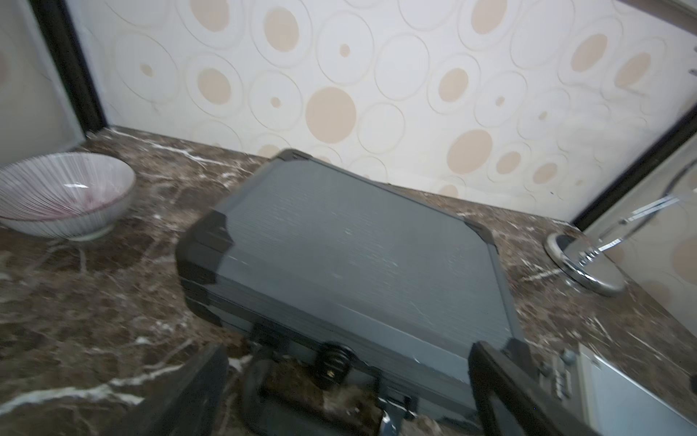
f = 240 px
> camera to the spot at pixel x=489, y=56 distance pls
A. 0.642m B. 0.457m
B. 0.457m
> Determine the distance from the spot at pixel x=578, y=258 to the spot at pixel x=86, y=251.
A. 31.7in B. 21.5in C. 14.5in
A. 31.7in
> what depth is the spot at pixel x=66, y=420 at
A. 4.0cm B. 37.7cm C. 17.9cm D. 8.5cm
C. 17.9cm
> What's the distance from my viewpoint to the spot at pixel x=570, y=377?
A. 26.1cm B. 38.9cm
A. 26.1cm
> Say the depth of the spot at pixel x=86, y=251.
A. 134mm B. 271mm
B. 271mm
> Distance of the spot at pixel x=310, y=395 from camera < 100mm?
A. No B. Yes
A. No
